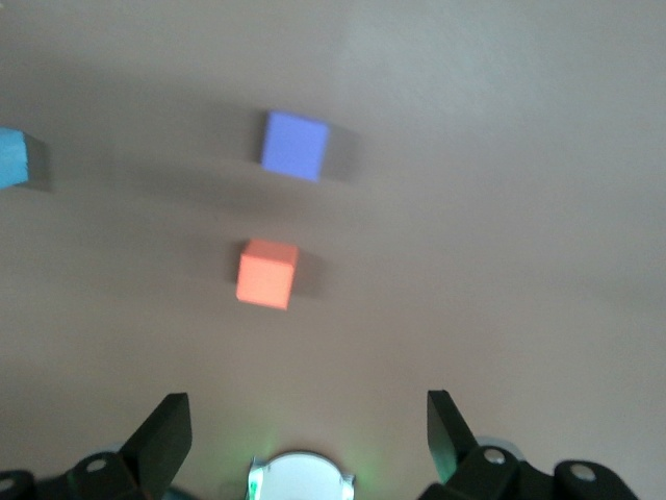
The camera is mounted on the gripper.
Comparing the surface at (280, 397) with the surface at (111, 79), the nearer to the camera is the surface at (111, 79).
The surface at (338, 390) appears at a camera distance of 62.7 cm.
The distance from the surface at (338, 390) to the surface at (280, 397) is 9.4 cm.
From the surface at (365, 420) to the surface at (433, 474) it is 17.4 cm.
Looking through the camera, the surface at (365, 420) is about 65.0 cm away.
